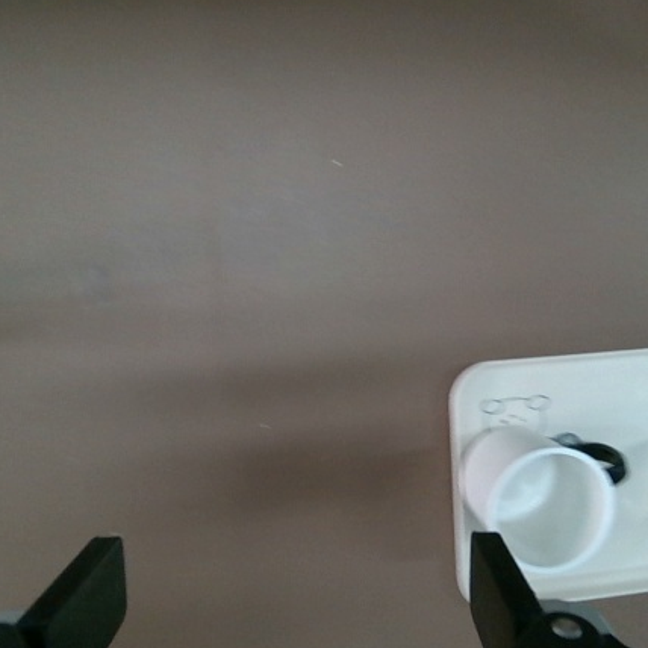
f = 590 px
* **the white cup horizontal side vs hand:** right
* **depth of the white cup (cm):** 51.3
